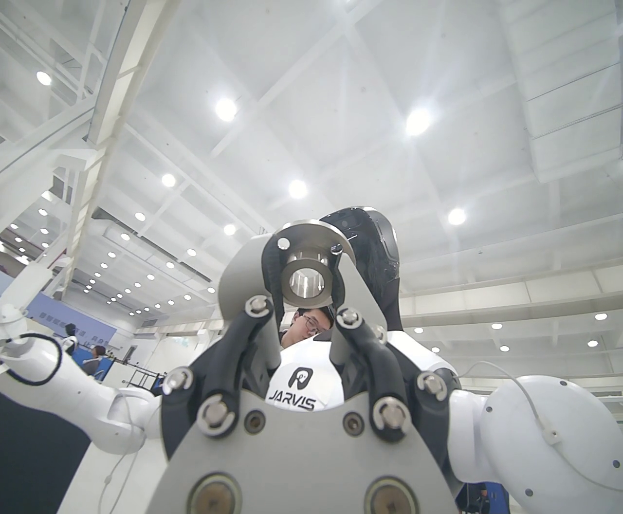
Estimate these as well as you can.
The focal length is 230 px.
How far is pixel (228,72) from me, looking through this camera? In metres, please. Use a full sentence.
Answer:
The distance between the camera and pixel (228,72) comes out to 2.41 metres.
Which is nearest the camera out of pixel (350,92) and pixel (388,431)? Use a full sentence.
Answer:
For pixel (350,92) versus pixel (388,431), closer to the camera is pixel (388,431).
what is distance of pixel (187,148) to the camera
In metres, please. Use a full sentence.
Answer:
Pixel (187,148) sits 3.25 metres from the camera.
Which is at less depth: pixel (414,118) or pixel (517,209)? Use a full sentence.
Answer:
Out of pixel (414,118) and pixel (517,209), closest to the camera is pixel (414,118).
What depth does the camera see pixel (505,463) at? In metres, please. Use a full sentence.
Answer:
Pixel (505,463) has a depth from the camera of 0.19 metres.
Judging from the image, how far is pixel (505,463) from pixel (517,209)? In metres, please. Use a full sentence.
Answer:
The segment joining pixel (505,463) and pixel (517,209) has a length of 3.94 metres.
